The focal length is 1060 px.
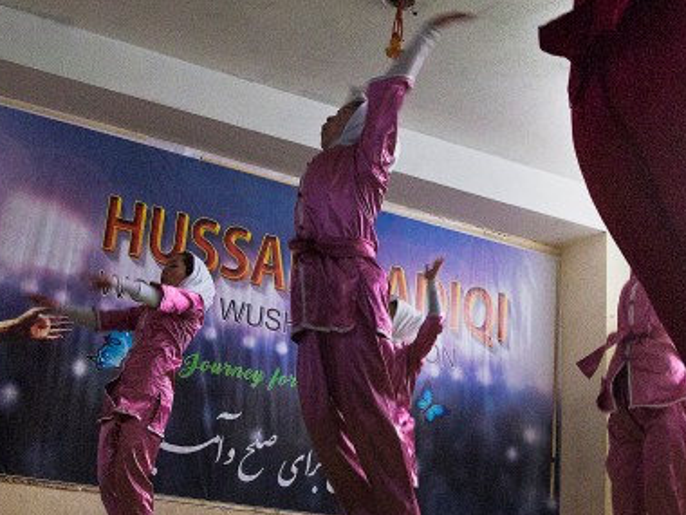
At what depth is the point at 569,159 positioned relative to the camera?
24.2ft

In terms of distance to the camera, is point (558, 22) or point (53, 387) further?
point (53, 387)

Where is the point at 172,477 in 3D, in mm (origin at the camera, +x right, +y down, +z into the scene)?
(-963, 1263, 6258)

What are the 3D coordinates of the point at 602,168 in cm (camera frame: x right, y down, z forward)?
(50, -17, 198)

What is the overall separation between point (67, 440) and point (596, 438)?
3.53 metres

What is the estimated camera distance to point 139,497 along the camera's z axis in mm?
4968

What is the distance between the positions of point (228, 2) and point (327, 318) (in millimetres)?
2954

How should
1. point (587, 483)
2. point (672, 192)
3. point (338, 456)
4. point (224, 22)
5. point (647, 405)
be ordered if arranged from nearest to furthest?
point (672, 192) < point (338, 456) < point (647, 405) < point (224, 22) < point (587, 483)

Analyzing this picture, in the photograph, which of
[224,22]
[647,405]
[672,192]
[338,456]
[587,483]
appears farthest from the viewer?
[587,483]

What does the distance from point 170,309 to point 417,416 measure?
7.91ft

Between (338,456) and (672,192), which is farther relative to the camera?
(338,456)

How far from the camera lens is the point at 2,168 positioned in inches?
247

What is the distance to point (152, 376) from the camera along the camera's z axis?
5169mm

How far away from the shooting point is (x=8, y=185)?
626cm

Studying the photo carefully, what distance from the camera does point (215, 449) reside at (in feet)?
21.0

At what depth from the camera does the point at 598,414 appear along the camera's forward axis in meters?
7.34

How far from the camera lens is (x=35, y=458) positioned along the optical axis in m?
5.97

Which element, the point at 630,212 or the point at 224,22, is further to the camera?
the point at 224,22

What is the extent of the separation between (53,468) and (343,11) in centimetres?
295

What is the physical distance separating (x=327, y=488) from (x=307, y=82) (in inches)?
99.8

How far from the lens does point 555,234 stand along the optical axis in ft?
25.7

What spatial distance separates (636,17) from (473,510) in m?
5.63

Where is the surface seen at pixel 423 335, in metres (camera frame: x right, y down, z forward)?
(0.42, 0.41, 5.52)
